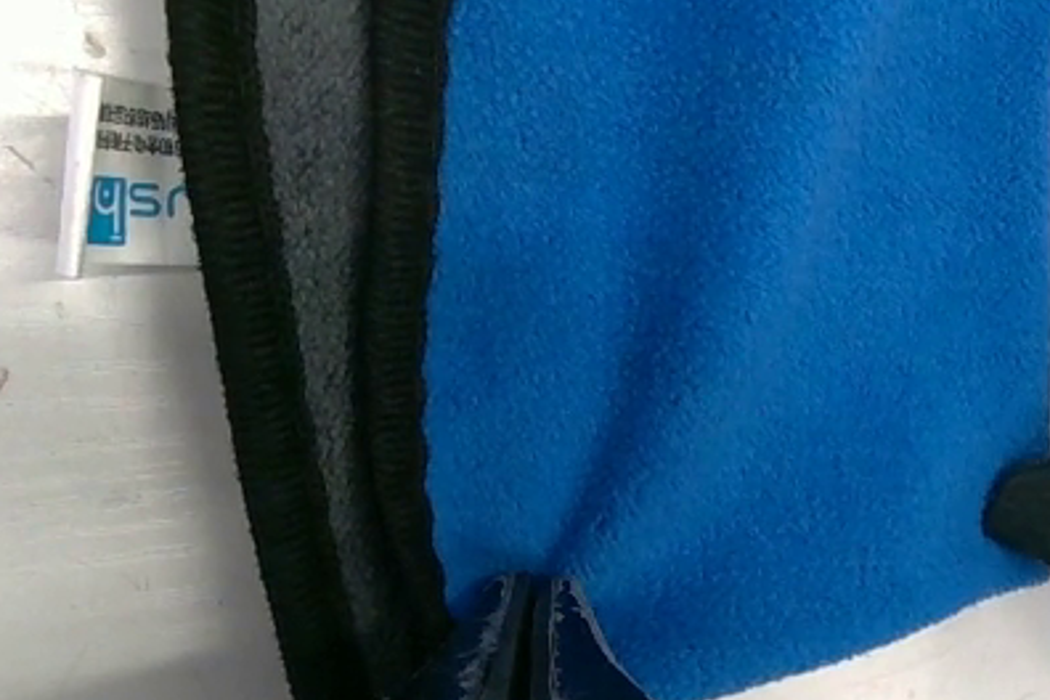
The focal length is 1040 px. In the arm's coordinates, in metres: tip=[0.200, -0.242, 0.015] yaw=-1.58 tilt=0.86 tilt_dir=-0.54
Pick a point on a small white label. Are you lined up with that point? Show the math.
Small white label: at (125, 178)
Going straight down, the gripper lands at: (505, 579)
Error right in the image ~ -0.051 m
Error up in the image ~ 0.057 m
Image right, in the arm's axes = (cos(yaw), sin(yaw)) = (cos(-1.58), sin(-1.58)) = (-0.009, -1.000)
Image up, in the arm's axes = (-sin(yaw), cos(yaw)) = (1.000, -0.009)
Move = error right * image right + error up * image up = -0.051 * (-0.009, -1.000) + 0.057 * (1.000, -0.009) = (0.057, 0.050) m
Target = tip + move = (0.200, -0.242) + (0.057, 0.050) = (0.257, -0.192) m
Distance to move = sqrt(0.057**2 + 0.050**2) = 0.076 m
Lined up (within 0.02 m)? 0.076 >= 0.02, so no
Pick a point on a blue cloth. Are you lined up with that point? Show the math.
Blue cloth: at (743, 295)
Going straight down, the gripper lands at: (505, 579)
Error right in the image ~ 0.034 m
Error up in the image ~ 0.043 m
Image right, in the arm's axes = (cos(yaw), sin(yaw)) = (cos(-1.58), sin(-1.58)) = (-0.009, -1.000)
Image up, in the arm's axes = (-sin(yaw), cos(yaw)) = (1.000, -0.009)
Move = error right * image right + error up * image up = 0.034 * (-0.009, -1.000) + 0.043 * (1.000, -0.009) = (0.043, -0.034) m
Target = tip + move = (0.200, -0.242) + (0.043, -0.034) = (0.243, -0.276) m
Distance to move = sqrt(0.043**2 + (-0.034)**2) = 0.055 m
Lined up (within 0.02 m)? 0.055 >= 0.02, so no
